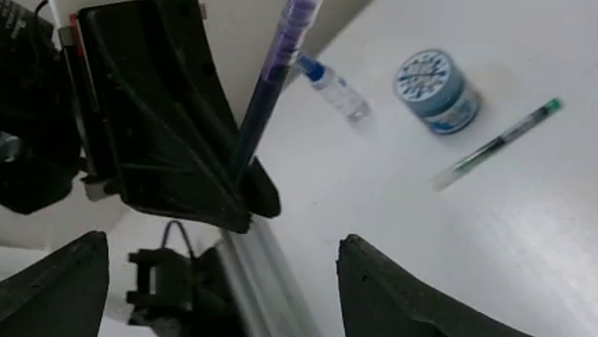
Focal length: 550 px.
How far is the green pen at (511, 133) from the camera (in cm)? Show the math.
True size: about 14.1 cm
Opposite edges: (434, 186), (559, 101)
Size in the image = sqrt((559 - 434)^2 + (186 - 101)^2) = 151 px
Depth = focal length * true size / size in the image = 550 * 14.1 / 151 = 51.4 cm
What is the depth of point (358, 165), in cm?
65.1
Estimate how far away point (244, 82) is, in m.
0.835
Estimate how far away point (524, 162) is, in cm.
51.5
